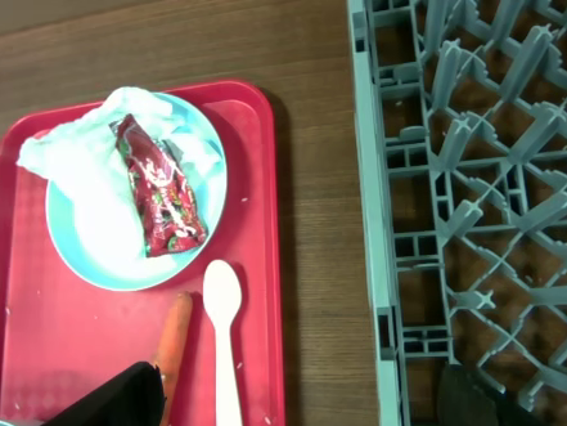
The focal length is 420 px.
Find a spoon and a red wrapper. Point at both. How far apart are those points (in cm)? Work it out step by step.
Spoon: pixel (221, 287), depth: about 35.4 cm
Red wrapper: pixel (165, 197), depth: about 36.9 cm
Difference in the image plane: about 9.4 cm
Depth difference = 36.9 - 35.4 = 1.5 cm
Total distance = sqrt(difference in the image plane^2 + depth difference^2) = sqrt(9.4^2 + 1.5^2) = 9.5 cm
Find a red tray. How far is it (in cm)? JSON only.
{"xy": [67, 332], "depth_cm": 39.0}
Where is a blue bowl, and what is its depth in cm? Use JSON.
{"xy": [156, 269], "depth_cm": 37.3}
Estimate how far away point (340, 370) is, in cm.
33.2
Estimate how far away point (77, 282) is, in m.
0.397
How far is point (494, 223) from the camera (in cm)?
31.3
